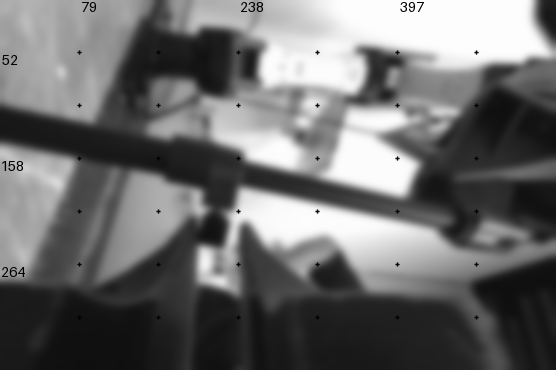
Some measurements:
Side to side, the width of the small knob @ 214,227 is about 1.2 cm.
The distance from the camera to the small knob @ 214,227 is 13.7 cm.
